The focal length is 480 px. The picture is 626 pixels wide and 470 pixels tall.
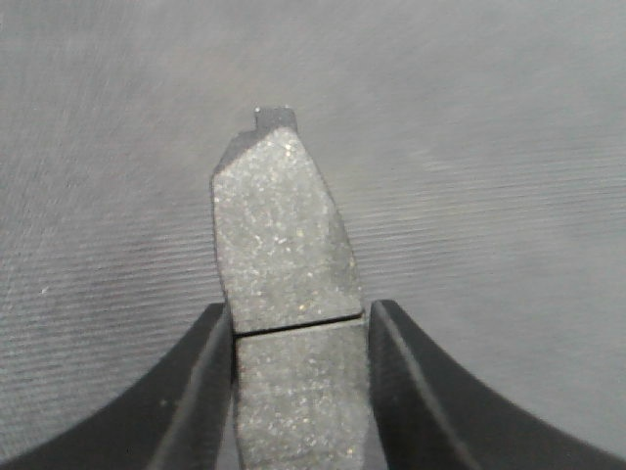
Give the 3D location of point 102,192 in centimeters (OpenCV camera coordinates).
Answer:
(-7.2, -0.8, 17.5)

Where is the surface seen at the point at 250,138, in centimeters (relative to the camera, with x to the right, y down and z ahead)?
(-1.4, -2.0, 13.1)

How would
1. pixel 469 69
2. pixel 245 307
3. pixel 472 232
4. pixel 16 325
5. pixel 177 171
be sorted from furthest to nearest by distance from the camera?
1. pixel 469 69
2. pixel 472 232
3. pixel 177 171
4. pixel 16 325
5. pixel 245 307

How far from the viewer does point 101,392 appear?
0.159 meters

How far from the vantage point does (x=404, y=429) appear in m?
0.087

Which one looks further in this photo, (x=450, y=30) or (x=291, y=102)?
(x=450, y=30)

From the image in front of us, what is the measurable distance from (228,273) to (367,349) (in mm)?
39

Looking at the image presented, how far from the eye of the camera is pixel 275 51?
0.208m

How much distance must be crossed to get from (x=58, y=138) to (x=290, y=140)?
10.0cm

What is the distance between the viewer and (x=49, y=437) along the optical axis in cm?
15.2

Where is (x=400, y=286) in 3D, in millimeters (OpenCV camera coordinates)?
(39, 29, 191)

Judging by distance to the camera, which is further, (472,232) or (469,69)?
(469,69)

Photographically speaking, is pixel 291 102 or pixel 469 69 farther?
pixel 469 69

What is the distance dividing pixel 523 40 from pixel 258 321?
205mm

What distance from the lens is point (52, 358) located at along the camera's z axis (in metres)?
0.158

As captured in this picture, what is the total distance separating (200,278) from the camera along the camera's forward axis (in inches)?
6.82

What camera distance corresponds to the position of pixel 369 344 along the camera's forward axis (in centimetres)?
11.5

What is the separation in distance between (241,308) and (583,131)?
0.648 feet

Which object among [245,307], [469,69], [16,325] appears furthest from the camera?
[469,69]

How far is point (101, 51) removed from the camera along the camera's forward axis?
0.190 meters

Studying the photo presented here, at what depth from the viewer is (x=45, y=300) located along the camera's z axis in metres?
0.162

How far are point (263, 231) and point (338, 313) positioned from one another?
28 mm

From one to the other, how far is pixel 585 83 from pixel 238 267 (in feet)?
0.696
